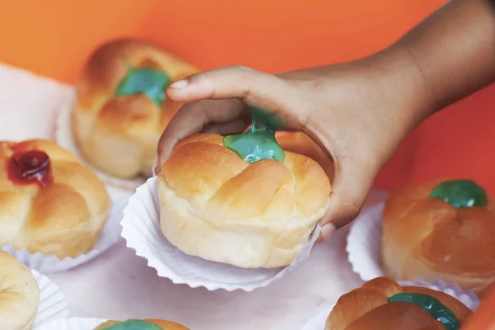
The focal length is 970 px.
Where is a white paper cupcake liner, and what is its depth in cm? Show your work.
Position in the image: (186, 263)
Opposite edges: (121, 222), (268, 283)
Size in the image = √((268 − 121)² + (283 − 222)²) = 159 px
True size ≈ 6.3 cm
Distance = focal length × true size / size in the image = 970 × 6.3 / 159 = 38.4 cm
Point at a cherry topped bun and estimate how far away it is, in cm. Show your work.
Position in the image: (240, 200)
Opposite edges: (159, 190), (326, 208)
Size in the image = √((326 − 159)² + (208 − 190)²) = 168 px
True size ≈ 6.4 cm
Distance = focal length × true size / size in the image = 970 × 6.4 / 168 = 37.0 cm
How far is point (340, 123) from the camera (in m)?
0.414
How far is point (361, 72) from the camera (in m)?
0.438
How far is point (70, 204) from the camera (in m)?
0.400
